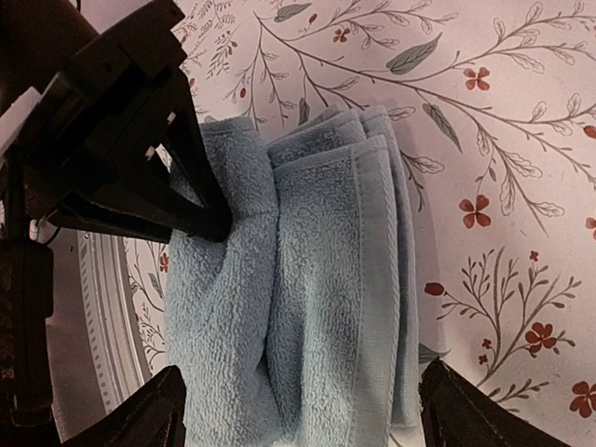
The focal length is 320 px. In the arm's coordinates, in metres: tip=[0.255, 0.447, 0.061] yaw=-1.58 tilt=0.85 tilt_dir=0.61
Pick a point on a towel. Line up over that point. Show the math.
Towel: at (220, 283)
Where the gripper would land: (343, 365)
Offset right in the picture ≈ -0.048 m
Offset up in the picture ≈ 0.035 m
Picture right, in the arm's axes = (cos(yaw), sin(yaw)) = (cos(-1.58), sin(-1.58)) = (-0.009, -1.000)
Picture up, in the arm's axes = (-sin(yaw), cos(yaw)) = (1.000, -0.009)
Move = offset right · picture right + offset up · picture up = -0.048 · (-0.009, -1.000) + 0.035 · (1.000, -0.009) = (0.035, 0.048) m
New position = tip + move = (0.255, 0.447) + (0.035, 0.048) = (0.290, 0.495) m
Distance to move = √(0.035² + 0.048²) = 0.059 m
Lined up before the move (within 0.02 m)? 0.059 ≥ 0.02, so no
